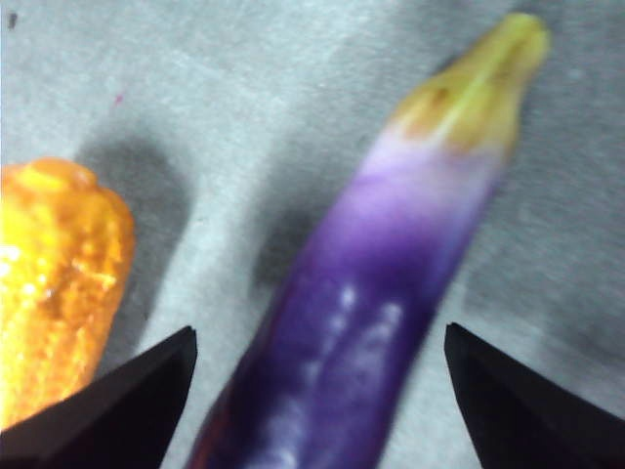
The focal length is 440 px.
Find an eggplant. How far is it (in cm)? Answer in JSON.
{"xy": [361, 322], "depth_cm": 10.2}
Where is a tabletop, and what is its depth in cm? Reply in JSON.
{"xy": [244, 107], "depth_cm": 13.5}
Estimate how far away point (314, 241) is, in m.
0.112
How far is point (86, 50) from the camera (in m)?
0.139
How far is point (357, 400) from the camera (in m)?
0.103
